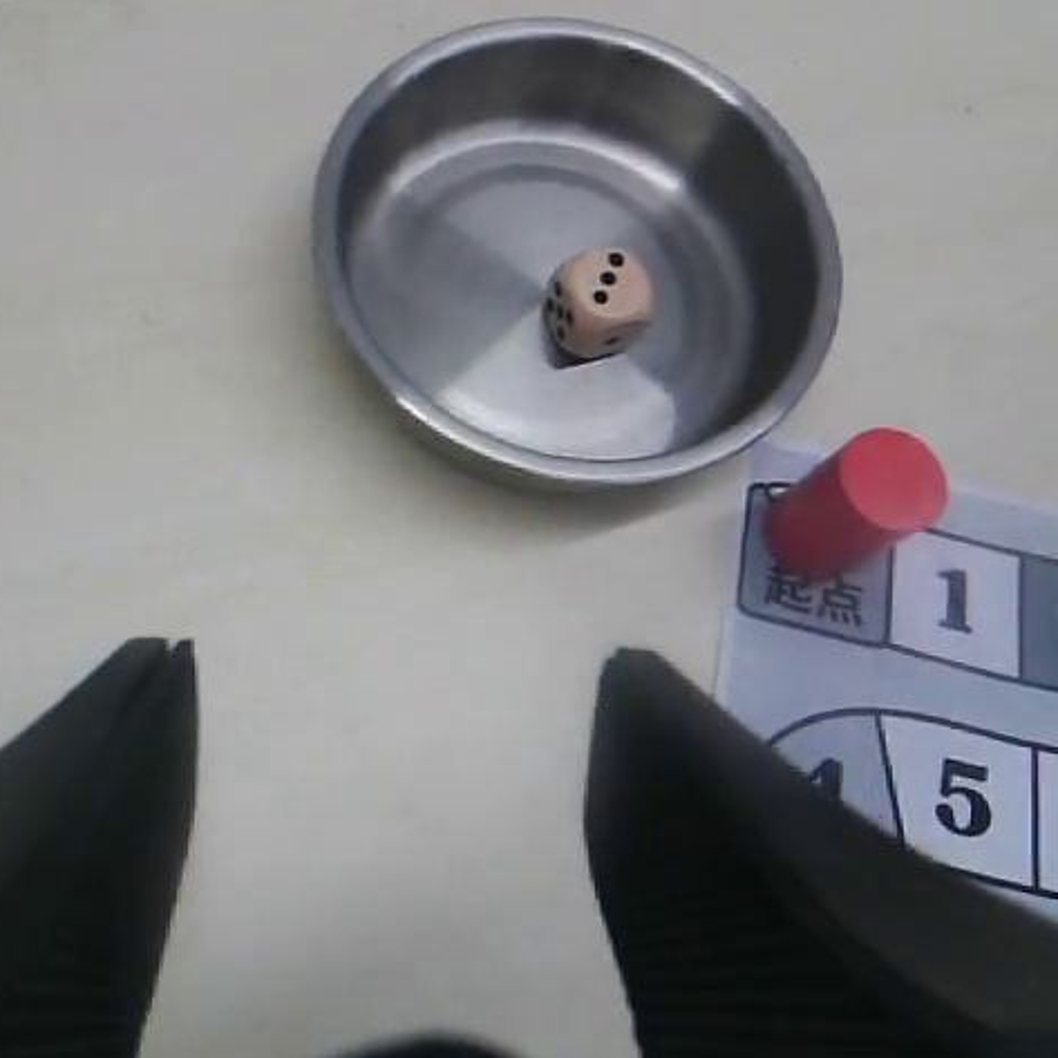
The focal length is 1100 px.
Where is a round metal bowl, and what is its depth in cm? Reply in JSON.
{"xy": [515, 146], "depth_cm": 42.7}
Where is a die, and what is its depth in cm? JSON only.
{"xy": [600, 307], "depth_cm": 37.2}
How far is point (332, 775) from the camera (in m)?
0.334
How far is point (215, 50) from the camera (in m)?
0.437
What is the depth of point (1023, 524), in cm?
39.4
